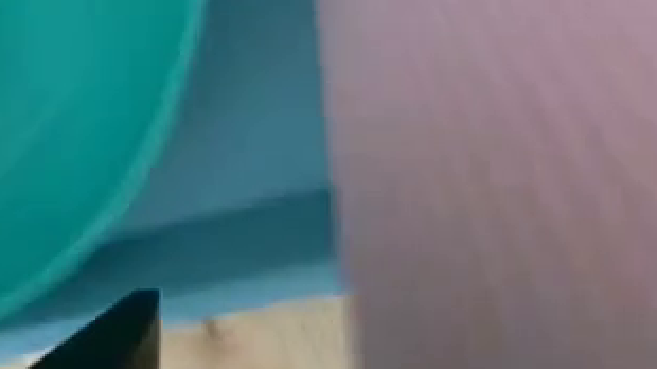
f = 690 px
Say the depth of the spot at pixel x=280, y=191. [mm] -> 180 millimeters from the camera.
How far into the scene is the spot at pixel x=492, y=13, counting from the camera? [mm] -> That's 90 millimeters.
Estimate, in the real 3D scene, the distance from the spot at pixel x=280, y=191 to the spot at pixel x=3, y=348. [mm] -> That's roughly 92 millimeters.
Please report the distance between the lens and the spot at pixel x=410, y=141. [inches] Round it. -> 3 inches, roughly.
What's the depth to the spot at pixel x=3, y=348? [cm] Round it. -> 18 centimeters, roughly.
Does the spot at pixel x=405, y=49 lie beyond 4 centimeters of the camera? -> Yes.
